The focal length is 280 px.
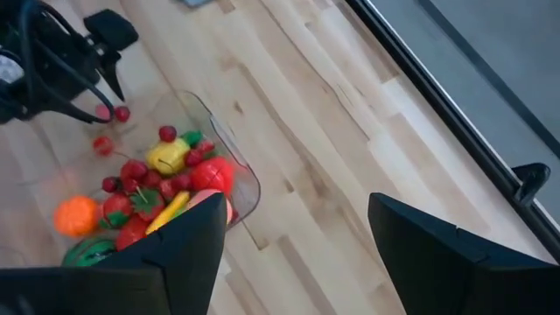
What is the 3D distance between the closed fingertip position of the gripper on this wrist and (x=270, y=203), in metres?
0.31

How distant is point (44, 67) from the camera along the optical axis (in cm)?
29.3

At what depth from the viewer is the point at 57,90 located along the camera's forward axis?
1.019 feet

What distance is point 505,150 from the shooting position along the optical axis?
55.55 inches

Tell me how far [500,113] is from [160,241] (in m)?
1.86

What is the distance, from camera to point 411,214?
0.284 ft

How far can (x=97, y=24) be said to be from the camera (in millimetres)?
343

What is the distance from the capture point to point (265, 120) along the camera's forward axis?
445mm

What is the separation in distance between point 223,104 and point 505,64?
5.922 ft

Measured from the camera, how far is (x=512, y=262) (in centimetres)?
5.9

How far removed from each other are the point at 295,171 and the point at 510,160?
1.48m

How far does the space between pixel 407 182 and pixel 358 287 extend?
0.561 feet

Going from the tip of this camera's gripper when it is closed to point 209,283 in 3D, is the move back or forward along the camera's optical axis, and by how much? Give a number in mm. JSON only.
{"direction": "back", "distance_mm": 25}

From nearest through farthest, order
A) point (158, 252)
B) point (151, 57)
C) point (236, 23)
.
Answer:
point (158, 252), point (151, 57), point (236, 23)

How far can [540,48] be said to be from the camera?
1621mm

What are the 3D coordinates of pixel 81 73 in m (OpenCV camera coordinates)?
(-0.205, -0.088, 0.295)

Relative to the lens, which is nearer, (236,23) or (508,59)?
(236,23)

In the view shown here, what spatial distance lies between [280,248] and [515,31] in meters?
2.04

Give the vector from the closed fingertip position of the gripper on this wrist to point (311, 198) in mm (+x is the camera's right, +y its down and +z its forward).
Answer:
(38, 41, 308)

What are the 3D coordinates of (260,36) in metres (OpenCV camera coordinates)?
(-0.031, -0.206, 0.487)

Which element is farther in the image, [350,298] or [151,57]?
[151,57]

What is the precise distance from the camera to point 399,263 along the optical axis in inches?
3.48

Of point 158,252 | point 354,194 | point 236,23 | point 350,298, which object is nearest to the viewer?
point 158,252

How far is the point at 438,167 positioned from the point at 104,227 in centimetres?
48.3

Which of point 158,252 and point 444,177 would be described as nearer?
point 158,252

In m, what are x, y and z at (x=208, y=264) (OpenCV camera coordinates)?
(-0.020, 0.031, 0.082)

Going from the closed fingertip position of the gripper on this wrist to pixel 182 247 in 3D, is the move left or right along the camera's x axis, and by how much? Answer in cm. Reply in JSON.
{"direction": "left", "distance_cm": 3.2}
